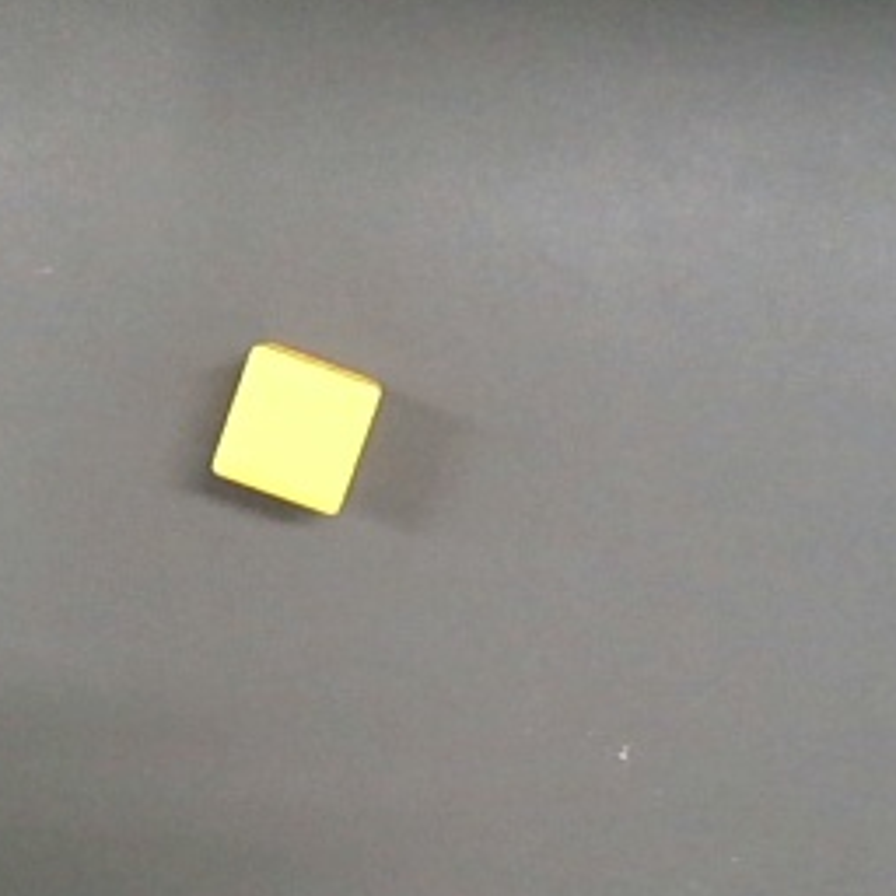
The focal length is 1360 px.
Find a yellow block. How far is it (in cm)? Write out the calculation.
Location: (295, 432)
Edge pixels: (273, 496), (320, 360)
Size in the image = sqrt((320 - 273)^2 + (496 - 360)^2) = 144 px
Physical size: about 5.3 cm
Distance from the camera = focal length * physical size / size in the image = 1360 * 5.3 / 144 = 50.1 cm
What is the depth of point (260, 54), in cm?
52.4
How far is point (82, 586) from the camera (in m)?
0.564
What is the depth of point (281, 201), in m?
0.533
